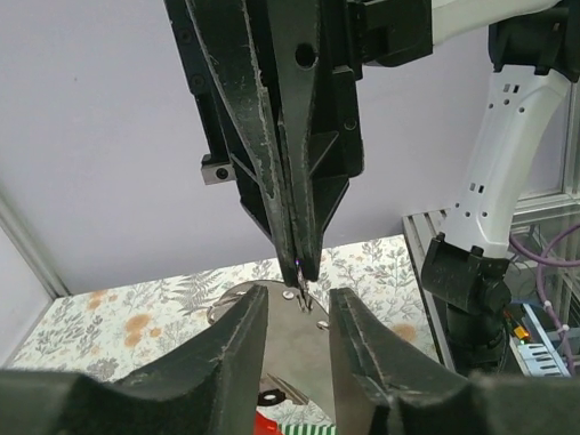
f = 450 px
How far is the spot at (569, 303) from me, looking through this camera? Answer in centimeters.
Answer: 56.0
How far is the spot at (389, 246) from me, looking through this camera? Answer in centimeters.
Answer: 77.1
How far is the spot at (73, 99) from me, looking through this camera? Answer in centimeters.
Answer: 75.7
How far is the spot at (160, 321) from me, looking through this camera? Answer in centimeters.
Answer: 75.6
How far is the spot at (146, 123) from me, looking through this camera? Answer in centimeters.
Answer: 77.0
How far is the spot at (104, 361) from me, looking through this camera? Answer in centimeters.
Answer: 70.6
